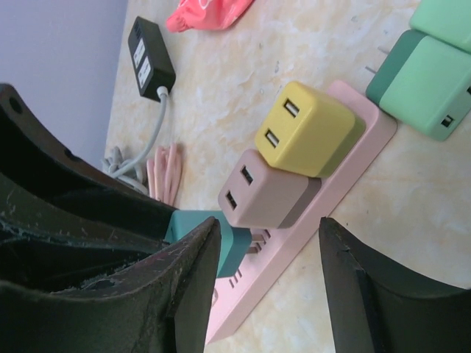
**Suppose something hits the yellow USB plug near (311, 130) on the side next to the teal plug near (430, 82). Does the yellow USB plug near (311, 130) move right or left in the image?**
left

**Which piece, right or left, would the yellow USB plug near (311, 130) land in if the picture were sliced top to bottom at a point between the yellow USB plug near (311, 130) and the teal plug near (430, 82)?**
left

